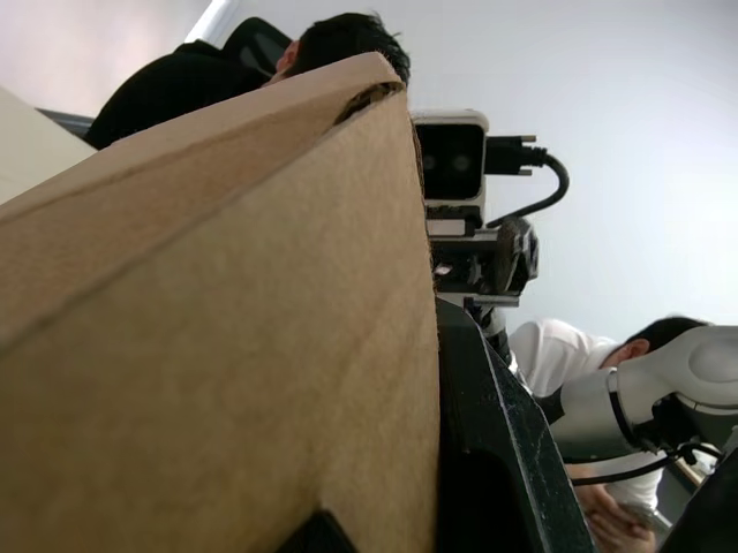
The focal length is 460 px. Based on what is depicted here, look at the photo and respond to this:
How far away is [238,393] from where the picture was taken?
0.050m

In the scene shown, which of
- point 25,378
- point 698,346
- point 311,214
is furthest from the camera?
point 698,346

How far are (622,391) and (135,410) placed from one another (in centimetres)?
36.7

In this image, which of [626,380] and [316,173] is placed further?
[626,380]

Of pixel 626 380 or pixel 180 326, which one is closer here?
pixel 180 326

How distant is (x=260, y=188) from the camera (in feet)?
0.169

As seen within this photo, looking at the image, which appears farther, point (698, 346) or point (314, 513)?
point (698, 346)

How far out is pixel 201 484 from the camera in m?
0.046

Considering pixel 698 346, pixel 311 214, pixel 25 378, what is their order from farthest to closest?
pixel 698 346 → pixel 311 214 → pixel 25 378

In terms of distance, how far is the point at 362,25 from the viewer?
2.661 feet

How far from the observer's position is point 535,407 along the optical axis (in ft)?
0.217

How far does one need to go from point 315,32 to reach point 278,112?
850mm

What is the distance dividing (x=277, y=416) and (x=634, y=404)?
1.148 feet

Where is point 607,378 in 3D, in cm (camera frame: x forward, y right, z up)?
(35.1, 18.6, -8.2)

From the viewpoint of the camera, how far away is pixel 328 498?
0.057 meters

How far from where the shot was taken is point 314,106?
0.064m

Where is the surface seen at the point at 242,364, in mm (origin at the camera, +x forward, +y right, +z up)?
(50, -14, -10)

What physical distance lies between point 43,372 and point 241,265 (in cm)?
2.1

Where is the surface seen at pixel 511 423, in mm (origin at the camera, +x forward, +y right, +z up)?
(61, 19, -20)

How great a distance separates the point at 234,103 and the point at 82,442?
2.85 inches

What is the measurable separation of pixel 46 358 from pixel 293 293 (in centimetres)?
2.5

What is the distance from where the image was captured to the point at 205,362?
48 millimetres

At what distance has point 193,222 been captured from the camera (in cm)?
4.7
